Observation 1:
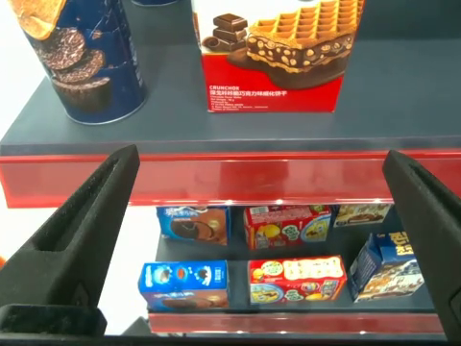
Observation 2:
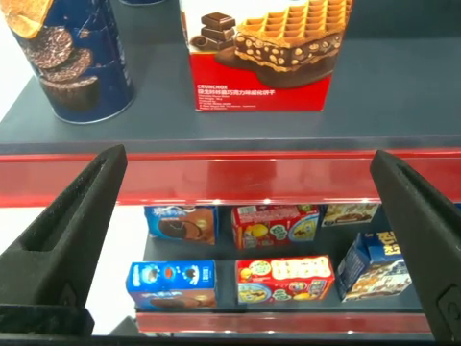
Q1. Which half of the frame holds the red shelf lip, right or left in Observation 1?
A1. right

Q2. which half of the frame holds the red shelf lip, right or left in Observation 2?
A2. left

